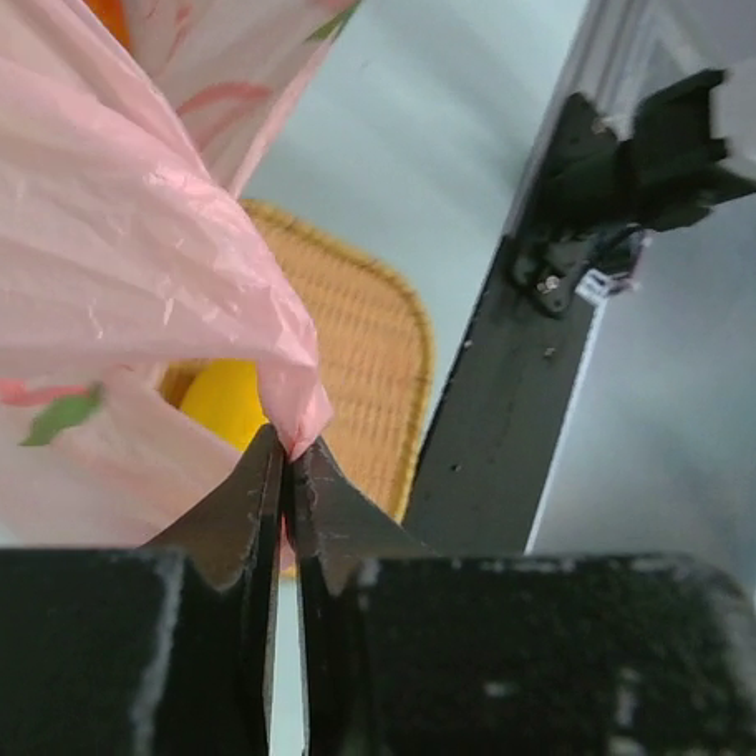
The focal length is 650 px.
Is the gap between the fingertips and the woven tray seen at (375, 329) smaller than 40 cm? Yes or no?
Yes

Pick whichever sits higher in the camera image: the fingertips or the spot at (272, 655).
The fingertips

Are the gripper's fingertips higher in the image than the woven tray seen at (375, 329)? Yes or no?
No

